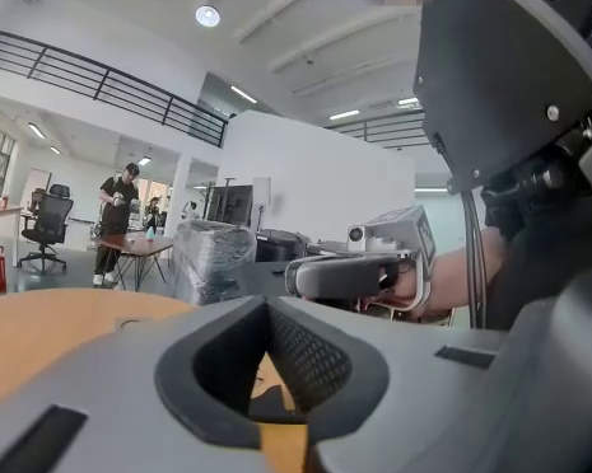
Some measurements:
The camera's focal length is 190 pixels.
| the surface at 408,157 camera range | 2.57 meters. |
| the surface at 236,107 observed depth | 7.27 meters. |
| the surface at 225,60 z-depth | 4.63 meters. |
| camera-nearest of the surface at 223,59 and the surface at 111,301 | The surface at 111,301. |
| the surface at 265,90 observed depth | 6.20 meters. |
